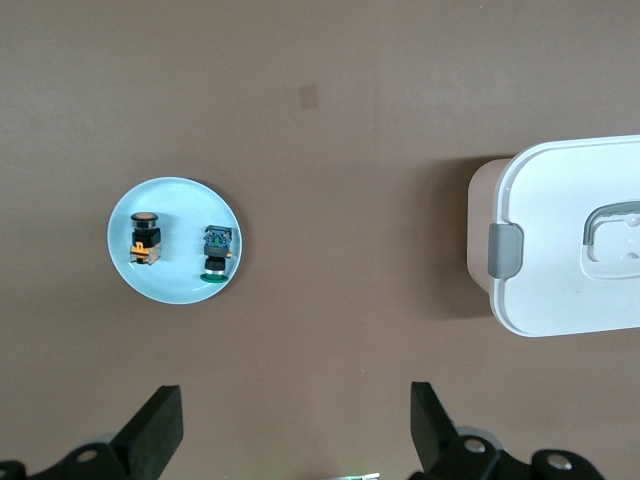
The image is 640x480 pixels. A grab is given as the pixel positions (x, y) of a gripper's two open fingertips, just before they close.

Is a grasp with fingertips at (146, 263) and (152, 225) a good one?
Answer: No

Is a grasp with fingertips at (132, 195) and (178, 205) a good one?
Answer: No

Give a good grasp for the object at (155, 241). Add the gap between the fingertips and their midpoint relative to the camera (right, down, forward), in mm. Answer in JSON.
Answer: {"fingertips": [[131, 233], [168, 238]], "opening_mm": 52, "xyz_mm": [-246, -12, 549]}

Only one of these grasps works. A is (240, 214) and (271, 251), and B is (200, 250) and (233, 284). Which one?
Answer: B

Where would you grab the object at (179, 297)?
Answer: [[199, 265], [224, 293]]

